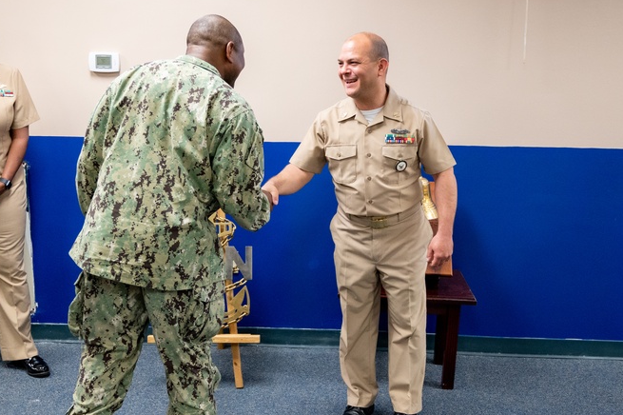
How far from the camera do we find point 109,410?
2138 mm

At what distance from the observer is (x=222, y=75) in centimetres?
219

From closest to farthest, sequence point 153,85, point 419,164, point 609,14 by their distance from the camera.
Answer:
point 153,85 → point 419,164 → point 609,14

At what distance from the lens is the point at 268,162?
3.47 m

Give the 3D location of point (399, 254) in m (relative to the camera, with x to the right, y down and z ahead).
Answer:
(0.33, 0.18, 2.68)

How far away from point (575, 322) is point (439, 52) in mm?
1480

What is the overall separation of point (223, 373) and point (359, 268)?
93 centimetres

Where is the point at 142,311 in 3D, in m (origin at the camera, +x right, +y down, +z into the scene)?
(-0.51, 0.31, 2.14)

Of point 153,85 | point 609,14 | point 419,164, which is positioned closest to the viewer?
point 153,85

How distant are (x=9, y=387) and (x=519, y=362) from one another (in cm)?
235

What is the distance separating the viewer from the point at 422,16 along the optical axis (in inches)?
131

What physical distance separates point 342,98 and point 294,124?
0.26 metres

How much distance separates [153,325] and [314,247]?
1.50 m

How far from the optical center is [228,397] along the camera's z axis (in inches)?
118

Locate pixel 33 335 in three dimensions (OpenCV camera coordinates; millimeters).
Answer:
(-1422, 655, 3605)

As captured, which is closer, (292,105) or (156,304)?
(156,304)

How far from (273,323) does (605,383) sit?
157cm

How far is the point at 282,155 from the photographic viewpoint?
346 cm

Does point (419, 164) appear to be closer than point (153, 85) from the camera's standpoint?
No

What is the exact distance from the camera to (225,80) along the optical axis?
86.6 inches

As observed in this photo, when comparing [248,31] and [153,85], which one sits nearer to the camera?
[153,85]

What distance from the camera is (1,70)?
3.15m

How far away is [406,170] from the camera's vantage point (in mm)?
2670
